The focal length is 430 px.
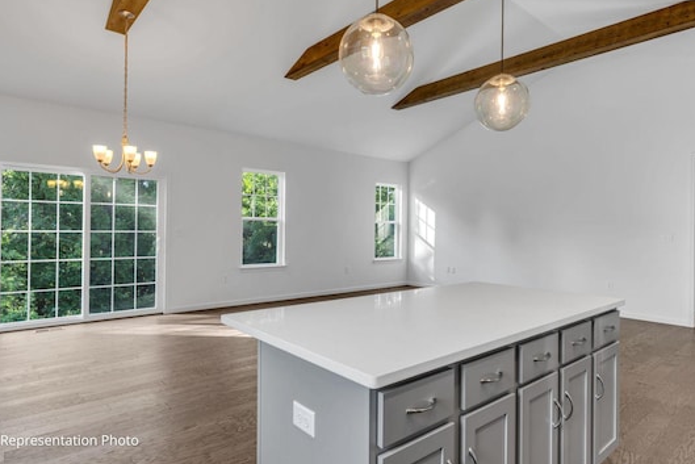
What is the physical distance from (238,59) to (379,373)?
4525 millimetres

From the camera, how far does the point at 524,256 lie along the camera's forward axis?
6.86 metres

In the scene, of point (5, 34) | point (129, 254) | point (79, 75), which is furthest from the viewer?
point (129, 254)

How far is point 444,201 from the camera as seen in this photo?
8.06m

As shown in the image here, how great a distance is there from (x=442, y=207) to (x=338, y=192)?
2044 millimetres

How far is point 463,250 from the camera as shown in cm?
776

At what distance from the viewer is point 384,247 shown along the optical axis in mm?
8550

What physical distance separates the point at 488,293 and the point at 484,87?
1.27 metres

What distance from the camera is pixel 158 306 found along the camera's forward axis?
19.8 ft

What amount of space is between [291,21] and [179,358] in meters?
3.46

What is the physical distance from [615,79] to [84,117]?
22.8 ft

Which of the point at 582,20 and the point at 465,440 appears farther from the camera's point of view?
the point at 582,20

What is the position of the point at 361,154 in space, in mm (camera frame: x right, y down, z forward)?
(282, -1439, 7898)

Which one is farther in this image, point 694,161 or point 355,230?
point 355,230

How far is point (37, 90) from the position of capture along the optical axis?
4.85 m

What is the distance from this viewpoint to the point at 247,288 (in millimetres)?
6694

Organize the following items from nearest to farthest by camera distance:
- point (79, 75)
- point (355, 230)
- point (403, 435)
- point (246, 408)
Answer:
point (403, 435), point (246, 408), point (79, 75), point (355, 230)

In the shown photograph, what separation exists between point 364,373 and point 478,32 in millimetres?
5198

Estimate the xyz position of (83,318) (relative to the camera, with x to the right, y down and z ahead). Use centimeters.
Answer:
(-322, 106, 549)

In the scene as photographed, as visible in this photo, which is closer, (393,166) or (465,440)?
(465,440)

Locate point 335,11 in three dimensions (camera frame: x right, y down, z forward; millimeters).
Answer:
(-113, -2247, 4317)

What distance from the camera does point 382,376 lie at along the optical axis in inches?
44.3

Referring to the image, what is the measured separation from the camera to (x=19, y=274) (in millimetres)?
5120
